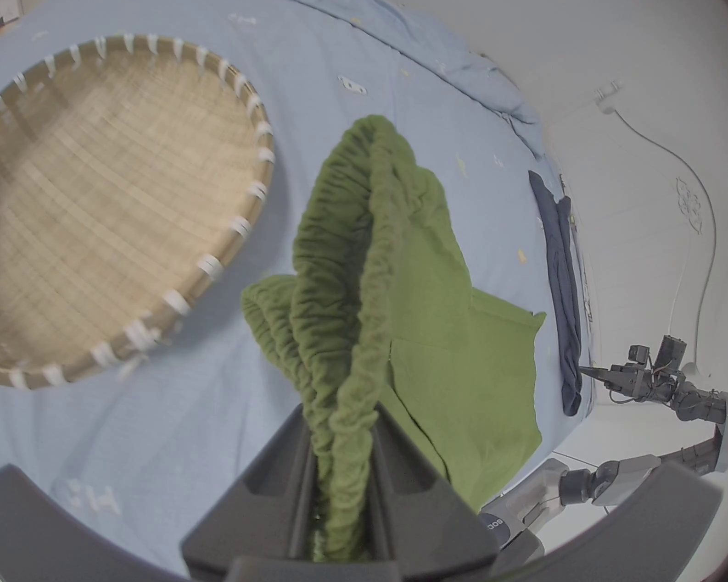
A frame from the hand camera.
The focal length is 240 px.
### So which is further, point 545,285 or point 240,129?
Point 545,285

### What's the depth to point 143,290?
About 13 cm

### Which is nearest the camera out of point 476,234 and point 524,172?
Point 476,234

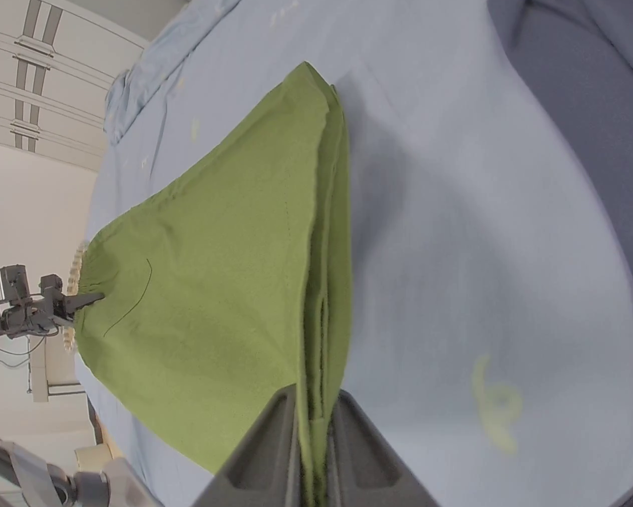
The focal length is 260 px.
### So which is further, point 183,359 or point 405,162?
Point 183,359

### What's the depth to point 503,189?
About 11 cm

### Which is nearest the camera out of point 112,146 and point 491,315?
Point 491,315

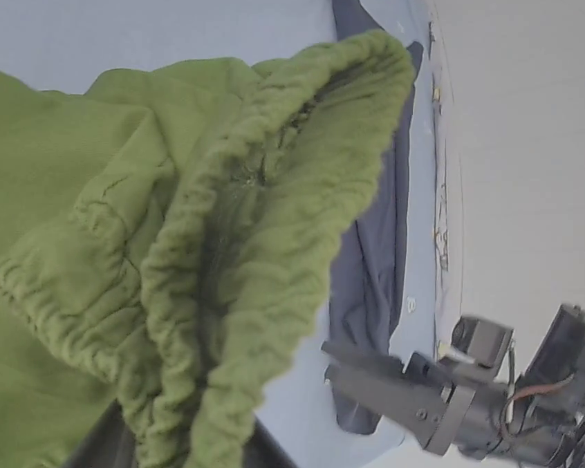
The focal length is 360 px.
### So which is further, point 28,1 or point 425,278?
Point 425,278

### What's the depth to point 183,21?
About 31 cm

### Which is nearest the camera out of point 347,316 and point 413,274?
Point 347,316

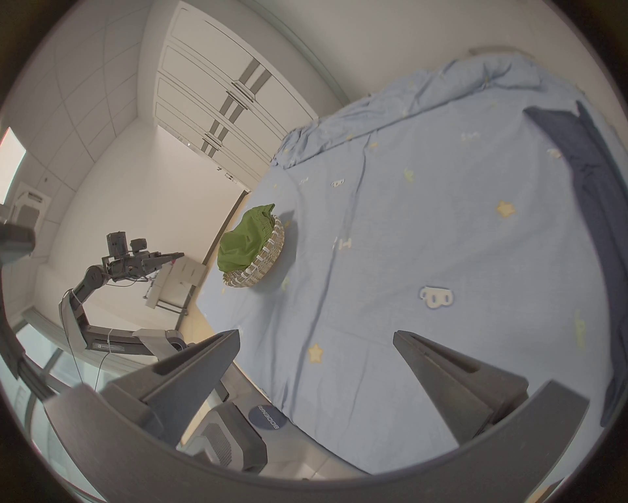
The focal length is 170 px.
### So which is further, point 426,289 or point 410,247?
Point 410,247

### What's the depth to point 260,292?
About 50 cm

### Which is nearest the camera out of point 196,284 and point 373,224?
Point 373,224

